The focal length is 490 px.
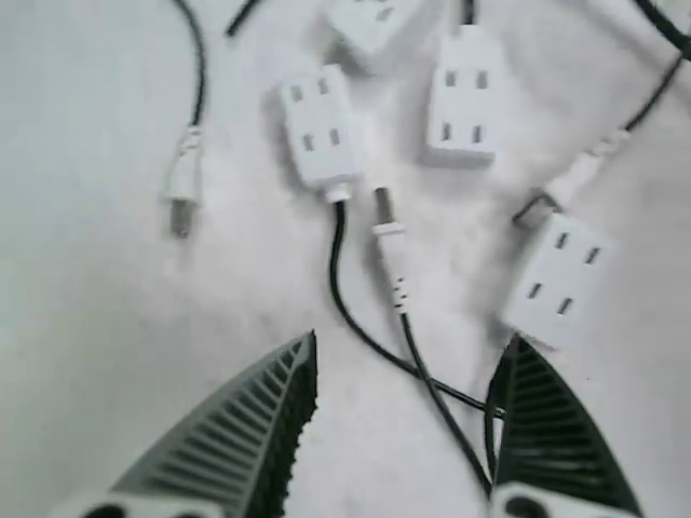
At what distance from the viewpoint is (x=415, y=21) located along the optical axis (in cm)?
18.1

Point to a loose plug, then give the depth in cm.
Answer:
(385,220), 18.3 cm

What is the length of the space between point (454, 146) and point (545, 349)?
0.084 m

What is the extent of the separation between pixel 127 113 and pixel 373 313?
138 millimetres

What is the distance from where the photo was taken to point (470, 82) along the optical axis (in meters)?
0.182

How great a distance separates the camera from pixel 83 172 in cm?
22.2

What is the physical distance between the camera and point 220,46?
208 millimetres

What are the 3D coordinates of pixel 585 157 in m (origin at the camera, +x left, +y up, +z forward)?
(-0.093, 0.036, 0.183)

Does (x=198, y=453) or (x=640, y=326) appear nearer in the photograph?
(x=198, y=453)

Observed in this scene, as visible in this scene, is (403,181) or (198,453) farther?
(403,181)

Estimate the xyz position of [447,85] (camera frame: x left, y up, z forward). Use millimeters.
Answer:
(-41, 61, 180)

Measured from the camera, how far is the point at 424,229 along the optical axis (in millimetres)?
194

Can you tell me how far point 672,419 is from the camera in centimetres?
18.3

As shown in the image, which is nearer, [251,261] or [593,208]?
[593,208]

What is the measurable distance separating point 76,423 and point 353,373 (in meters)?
0.131

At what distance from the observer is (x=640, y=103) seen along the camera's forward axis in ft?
0.591

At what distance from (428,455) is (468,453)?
0.051 feet

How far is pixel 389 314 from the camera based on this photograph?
198mm
